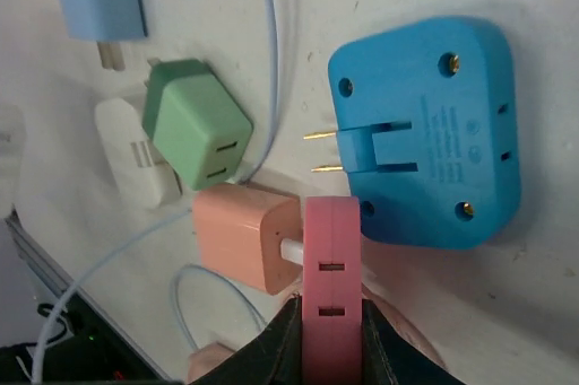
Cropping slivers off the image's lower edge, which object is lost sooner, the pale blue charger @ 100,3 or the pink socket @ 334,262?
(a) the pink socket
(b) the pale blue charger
(a)
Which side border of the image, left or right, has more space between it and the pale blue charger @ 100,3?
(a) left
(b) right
(b)
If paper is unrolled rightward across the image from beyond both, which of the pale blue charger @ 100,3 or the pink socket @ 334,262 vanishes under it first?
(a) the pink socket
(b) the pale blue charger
(b)
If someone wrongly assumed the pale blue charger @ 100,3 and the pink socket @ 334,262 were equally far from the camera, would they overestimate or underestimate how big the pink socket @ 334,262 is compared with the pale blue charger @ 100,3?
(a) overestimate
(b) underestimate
(a)
